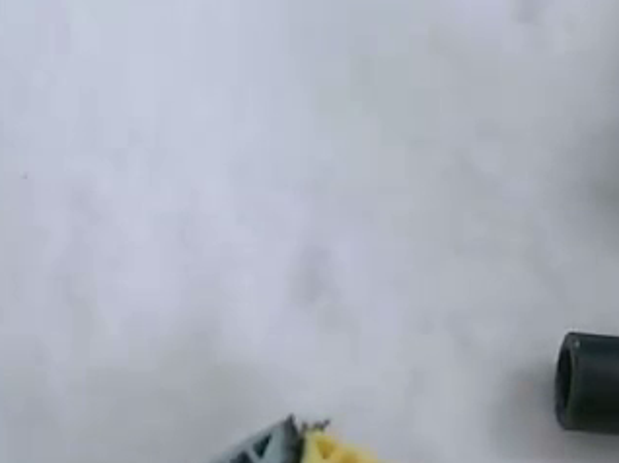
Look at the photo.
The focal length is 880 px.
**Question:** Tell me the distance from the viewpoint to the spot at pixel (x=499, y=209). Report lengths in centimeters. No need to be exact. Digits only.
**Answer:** 18

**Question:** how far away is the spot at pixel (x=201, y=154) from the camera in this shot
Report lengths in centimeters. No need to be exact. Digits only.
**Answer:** 19

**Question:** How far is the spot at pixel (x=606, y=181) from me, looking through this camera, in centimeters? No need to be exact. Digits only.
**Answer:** 18

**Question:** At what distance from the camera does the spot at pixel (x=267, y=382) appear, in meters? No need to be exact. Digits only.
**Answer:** 0.17

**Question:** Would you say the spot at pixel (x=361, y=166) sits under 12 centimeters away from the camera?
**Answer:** No

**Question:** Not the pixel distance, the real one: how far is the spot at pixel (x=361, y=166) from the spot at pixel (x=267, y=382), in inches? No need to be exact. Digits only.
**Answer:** 2

